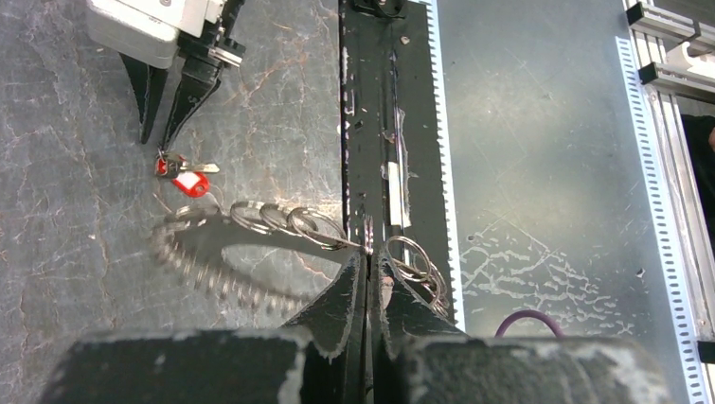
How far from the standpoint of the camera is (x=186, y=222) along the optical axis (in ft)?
1.185

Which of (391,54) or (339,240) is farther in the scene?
(391,54)

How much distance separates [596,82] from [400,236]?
0.419 meters

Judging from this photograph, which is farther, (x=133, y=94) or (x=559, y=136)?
(x=559, y=136)

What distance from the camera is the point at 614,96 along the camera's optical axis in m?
0.606

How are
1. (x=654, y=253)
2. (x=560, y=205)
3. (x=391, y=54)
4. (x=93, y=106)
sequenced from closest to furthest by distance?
(x=93, y=106) < (x=391, y=54) < (x=560, y=205) < (x=654, y=253)

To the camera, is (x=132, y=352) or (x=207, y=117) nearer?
(x=132, y=352)

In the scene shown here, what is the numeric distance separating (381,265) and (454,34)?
1.569ft

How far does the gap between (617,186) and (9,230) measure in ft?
2.220

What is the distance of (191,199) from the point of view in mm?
368

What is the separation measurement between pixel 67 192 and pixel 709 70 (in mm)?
986

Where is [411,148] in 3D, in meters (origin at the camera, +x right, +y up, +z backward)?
(0.060, 0.060, -0.456)

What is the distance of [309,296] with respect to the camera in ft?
1.251

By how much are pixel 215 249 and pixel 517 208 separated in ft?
1.126

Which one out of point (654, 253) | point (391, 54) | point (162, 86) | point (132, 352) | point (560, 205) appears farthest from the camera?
point (654, 253)

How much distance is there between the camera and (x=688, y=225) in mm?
594

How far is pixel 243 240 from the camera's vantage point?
37.5 cm

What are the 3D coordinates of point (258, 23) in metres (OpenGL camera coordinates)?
(-0.104, 0.187, -0.432)

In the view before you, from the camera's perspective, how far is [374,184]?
432 mm

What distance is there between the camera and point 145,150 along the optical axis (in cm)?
36.5

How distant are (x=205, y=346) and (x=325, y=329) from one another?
0.152 ft

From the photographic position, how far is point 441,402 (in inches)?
1.18

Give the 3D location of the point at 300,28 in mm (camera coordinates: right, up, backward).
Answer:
(-62, 189, -449)
